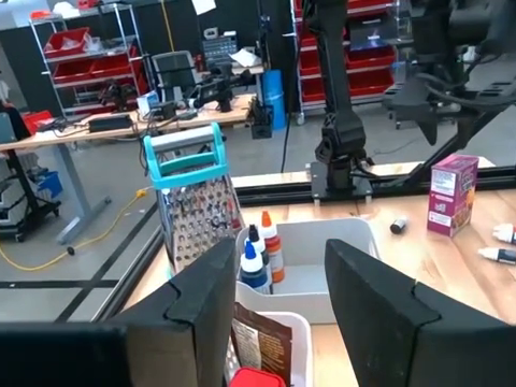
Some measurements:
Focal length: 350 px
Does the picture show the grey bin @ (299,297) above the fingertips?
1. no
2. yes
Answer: 1
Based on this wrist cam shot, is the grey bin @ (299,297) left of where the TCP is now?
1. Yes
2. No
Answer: 2
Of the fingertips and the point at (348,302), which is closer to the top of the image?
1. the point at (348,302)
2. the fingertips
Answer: 2
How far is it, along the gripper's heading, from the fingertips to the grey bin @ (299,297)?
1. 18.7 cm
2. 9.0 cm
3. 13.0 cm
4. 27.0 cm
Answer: 4
